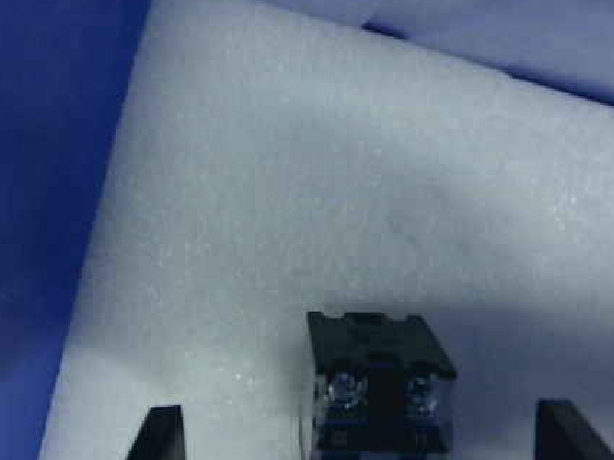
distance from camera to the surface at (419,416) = 141 mm
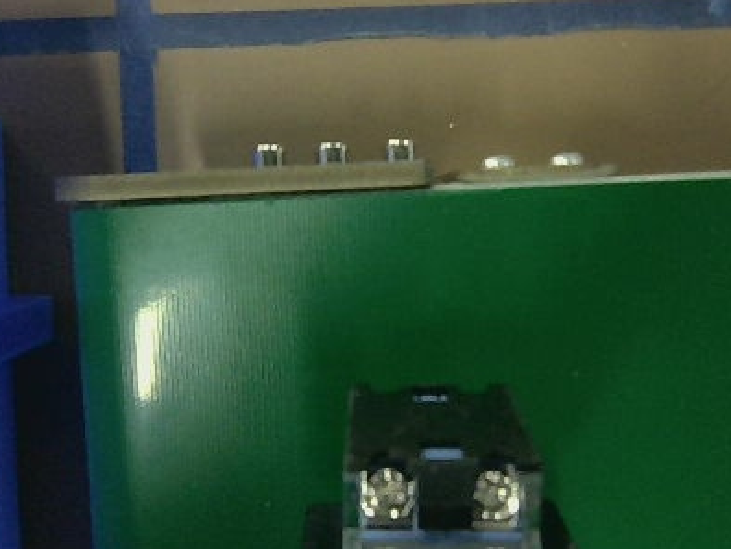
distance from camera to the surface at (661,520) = 182 mm
